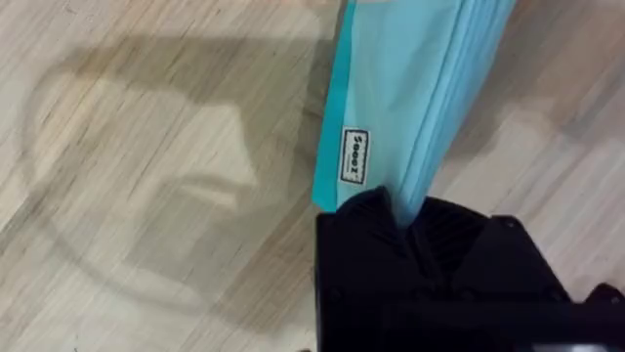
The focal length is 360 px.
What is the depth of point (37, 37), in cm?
20.3
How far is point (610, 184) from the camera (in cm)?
31.8
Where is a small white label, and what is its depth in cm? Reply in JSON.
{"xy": [355, 155], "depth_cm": 19.9}
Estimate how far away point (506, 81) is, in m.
0.27
